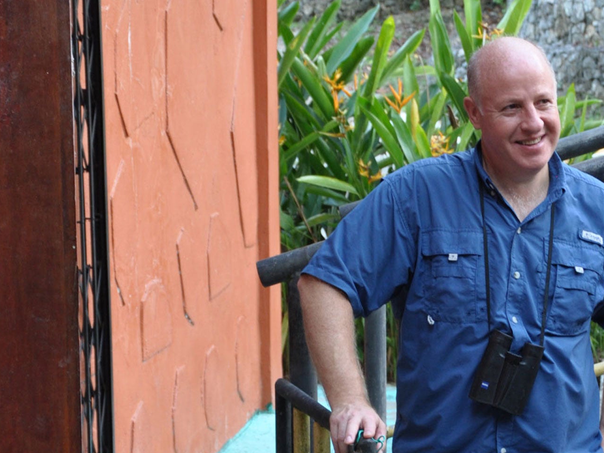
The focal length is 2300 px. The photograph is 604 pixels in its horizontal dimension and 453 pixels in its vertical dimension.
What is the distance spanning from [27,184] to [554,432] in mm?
2279

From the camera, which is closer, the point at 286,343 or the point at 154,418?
the point at 154,418

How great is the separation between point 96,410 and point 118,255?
78 centimetres

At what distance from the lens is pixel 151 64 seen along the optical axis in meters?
8.21

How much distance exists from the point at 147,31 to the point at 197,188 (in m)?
1.34

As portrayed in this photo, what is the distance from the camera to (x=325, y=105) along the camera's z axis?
12.7 m

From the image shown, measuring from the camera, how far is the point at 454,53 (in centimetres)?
4131

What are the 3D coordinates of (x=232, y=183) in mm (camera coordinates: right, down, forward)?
(-313, -193, 10429)

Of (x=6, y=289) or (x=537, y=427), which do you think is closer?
(x=537, y=427)

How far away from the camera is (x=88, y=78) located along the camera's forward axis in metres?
6.75

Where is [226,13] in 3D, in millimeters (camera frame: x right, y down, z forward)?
(-336, -951, 10272)

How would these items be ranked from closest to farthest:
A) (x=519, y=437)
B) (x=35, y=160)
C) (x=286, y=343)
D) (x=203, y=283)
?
(x=519, y=437) < (x=35, y=160) < (x=203, y=283) < (x=286, y=343)

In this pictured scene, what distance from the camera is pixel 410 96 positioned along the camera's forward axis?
39.6ft

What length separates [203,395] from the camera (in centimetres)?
951

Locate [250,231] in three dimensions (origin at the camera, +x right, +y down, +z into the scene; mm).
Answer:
(-248, 24, 11014)

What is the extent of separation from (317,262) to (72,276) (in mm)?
1961

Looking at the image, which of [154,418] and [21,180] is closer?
[21,180]

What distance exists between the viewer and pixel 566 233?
4.17 meters

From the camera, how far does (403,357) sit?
13.9 feet

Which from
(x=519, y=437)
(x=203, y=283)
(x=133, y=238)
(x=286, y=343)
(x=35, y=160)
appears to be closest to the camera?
(x=519, y=437)

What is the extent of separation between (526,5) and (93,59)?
6.65m

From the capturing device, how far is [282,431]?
536 centimetres

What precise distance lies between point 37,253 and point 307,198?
281 inches
